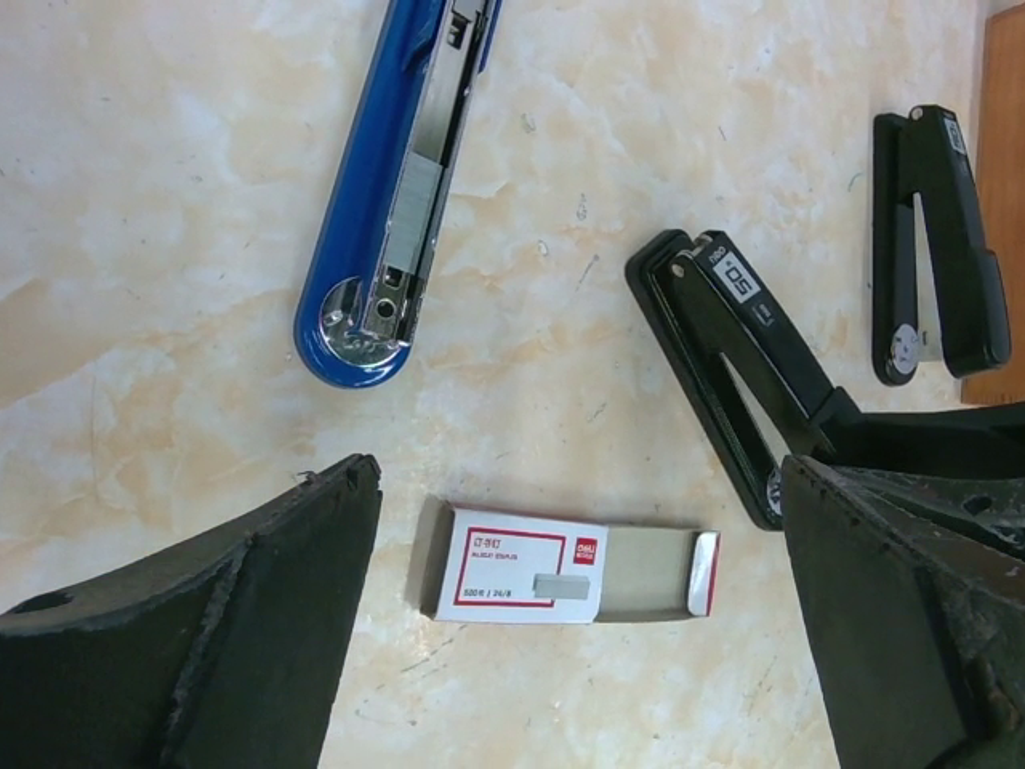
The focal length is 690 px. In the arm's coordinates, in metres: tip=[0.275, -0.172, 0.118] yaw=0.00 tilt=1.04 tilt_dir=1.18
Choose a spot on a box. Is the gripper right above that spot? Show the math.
Box: pixel (535, 569)
Spot straight below the gripper: (407, 454)
Gap right in the picture: about 0.045 m
Gap up in the picture: about -0.042 m
Picture right, in the arm's axes = (cos(yaw), sin(yaw)) = (cos(0.00), sin(0.00)) = (1.000, 0.000)
Picture up, in the arm's axes = (-sin(yaw), cos(yaw)) = (0.000, 1.000)
Move = gap right * picture right + gap up * picture up = 0.045 * (1.000, 0.000) + (-0.042) * (0.000, 1.000) = (0.045, -0.042) m
Goal = tip + move = (0.275, -0.172) + (0.045, -0.042) = (0.320, -0.214) m
Distance to move = sqrt(0.045^2 + (-0.042)^2) = 0.062 m
Lined up (within 0.02 m)? 0.062 >= 0.02, so no
